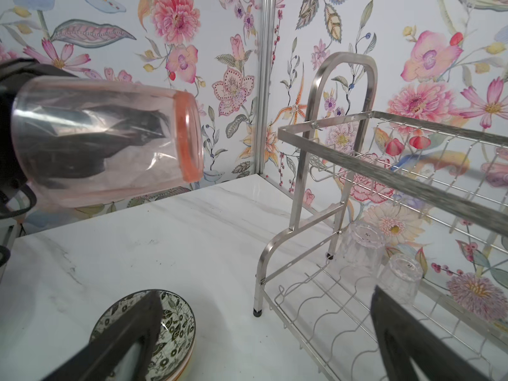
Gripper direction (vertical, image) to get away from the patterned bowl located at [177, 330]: up.
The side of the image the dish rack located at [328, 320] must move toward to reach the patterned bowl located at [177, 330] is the left.
